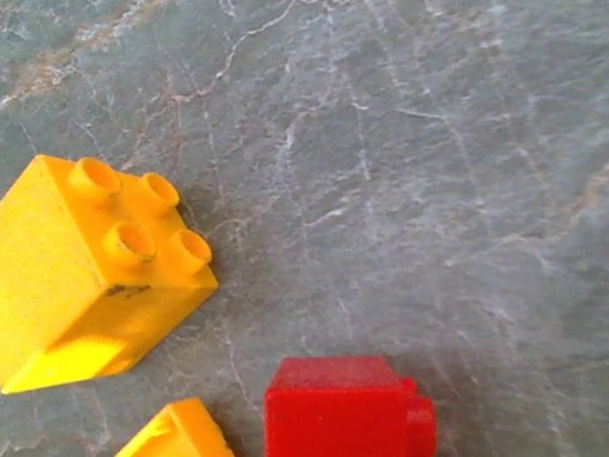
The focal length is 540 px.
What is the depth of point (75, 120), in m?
0.143
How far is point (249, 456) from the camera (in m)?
0.122
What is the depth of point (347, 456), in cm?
7.3
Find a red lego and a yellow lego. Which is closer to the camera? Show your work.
Red lego: pixel (347, 421), depth ~ 7.3 cm
Yellow lego: pixel (83, 268), depth ~ 9.8 cm
Comparison: 7.3 < 9.8
Answer: red lego
